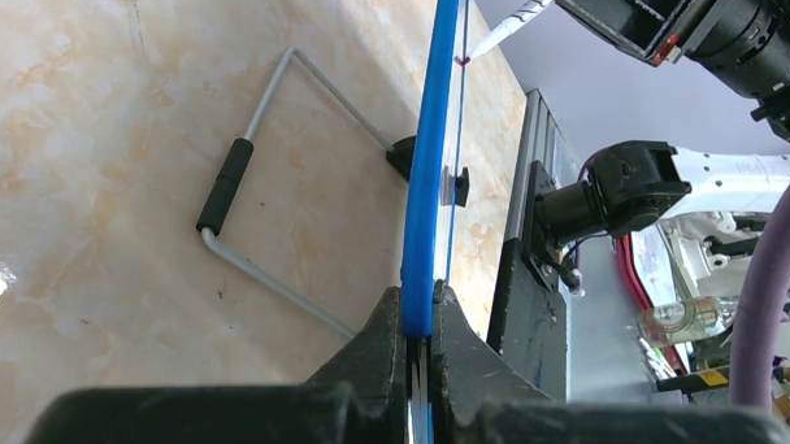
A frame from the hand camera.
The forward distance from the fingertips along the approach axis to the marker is 8.9 inches.
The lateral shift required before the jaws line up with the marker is 2.8 inches right.
